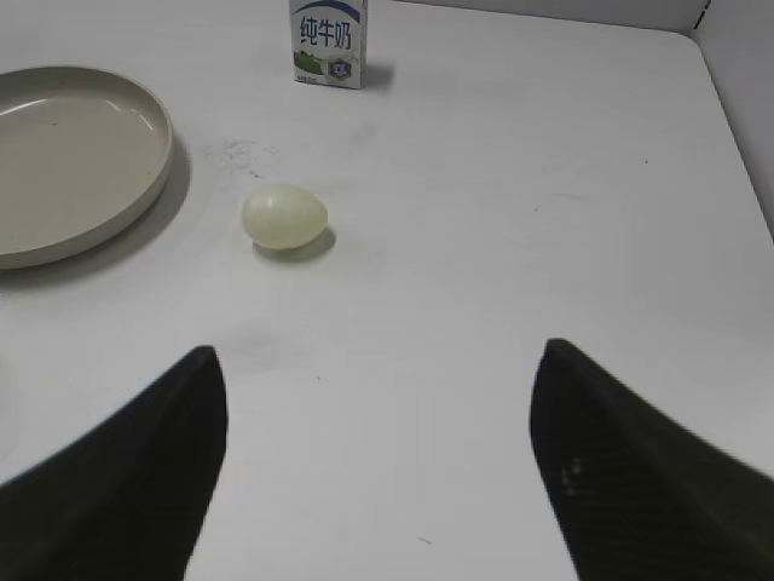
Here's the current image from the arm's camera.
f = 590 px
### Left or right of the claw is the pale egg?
left

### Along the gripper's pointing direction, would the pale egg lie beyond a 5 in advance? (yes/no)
yes

